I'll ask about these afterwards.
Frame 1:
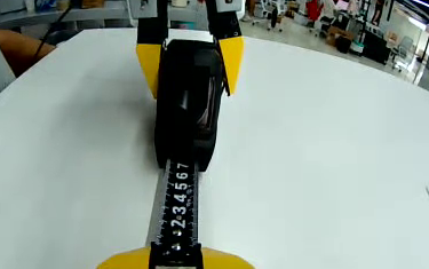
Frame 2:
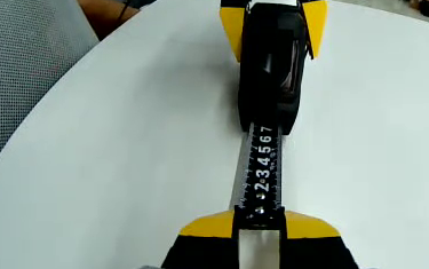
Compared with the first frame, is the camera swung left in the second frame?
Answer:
yes
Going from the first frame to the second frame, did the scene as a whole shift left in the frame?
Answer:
no
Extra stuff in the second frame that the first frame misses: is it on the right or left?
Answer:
left
